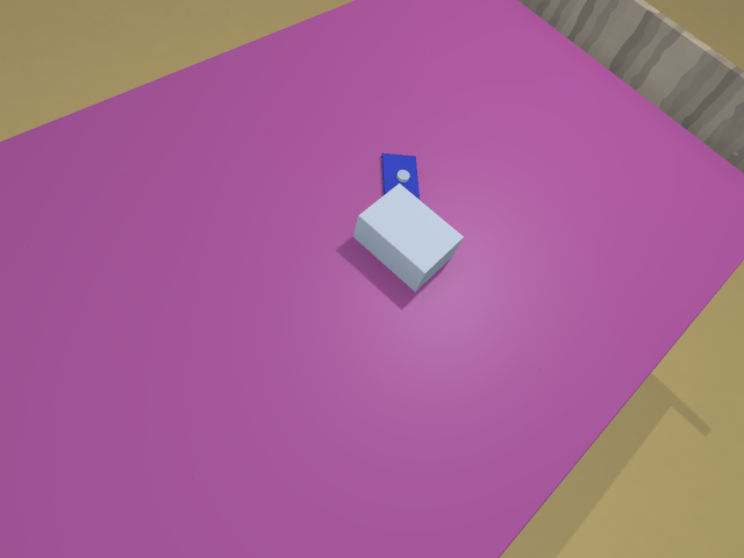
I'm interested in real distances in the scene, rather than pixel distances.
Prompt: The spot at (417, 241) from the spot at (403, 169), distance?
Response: ~178 mm

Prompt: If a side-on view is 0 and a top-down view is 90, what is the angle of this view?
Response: ~60 degrees

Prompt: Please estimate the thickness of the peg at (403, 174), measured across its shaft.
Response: ~21 mm

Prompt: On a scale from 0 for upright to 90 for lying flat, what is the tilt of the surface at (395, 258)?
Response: ~0 degrees

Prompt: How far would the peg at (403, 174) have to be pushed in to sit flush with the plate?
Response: ~6 mm

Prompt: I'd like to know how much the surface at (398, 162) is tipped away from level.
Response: ~0 degrees

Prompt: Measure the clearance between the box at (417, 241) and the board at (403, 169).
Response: ~6 mm

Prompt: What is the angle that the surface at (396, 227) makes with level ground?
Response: ~0 degrees

